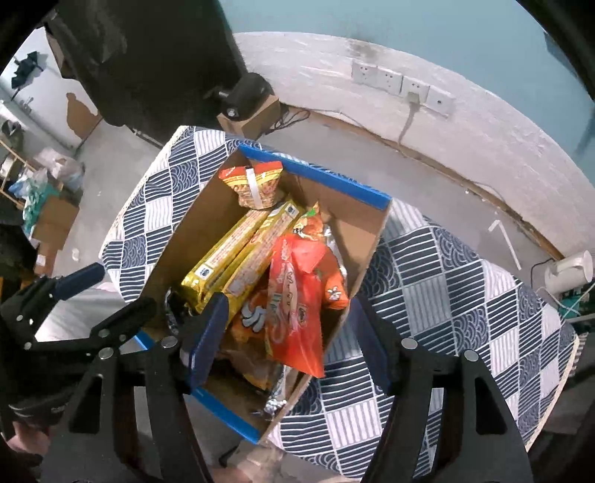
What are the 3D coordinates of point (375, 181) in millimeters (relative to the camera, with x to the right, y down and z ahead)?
(318, -214, 771)

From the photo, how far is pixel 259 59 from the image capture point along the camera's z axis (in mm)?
730

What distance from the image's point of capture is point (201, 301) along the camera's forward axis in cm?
24.7

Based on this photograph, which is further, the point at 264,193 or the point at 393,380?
the point at 264,193

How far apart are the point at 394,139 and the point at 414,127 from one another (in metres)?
0.119

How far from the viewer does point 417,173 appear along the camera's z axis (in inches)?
29.19

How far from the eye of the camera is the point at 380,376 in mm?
72

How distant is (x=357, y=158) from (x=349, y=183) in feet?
2.118

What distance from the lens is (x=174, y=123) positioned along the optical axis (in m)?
0.749

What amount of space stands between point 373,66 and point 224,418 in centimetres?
87.3

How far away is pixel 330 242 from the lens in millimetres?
291

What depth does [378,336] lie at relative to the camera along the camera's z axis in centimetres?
8.3

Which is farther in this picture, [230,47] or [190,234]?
[230,47]

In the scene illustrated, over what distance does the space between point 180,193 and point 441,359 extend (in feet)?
1.657

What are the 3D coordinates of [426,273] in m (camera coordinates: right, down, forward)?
(0.202, 0.048, 0.288)

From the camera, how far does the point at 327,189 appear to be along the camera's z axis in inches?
11.30

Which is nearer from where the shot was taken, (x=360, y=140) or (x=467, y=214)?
(x=467, y=214)

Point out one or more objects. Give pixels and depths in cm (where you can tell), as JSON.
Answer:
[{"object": "blue-and-white patterned cloth", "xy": [446, 297], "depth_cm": 27.4}, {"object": "white kettle", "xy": [569, 275]}, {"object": "small orange-yellow bag", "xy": [257, 182], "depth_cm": 28.8}, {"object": "orange-red pack", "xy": [298, 297], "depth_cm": 20.6}]
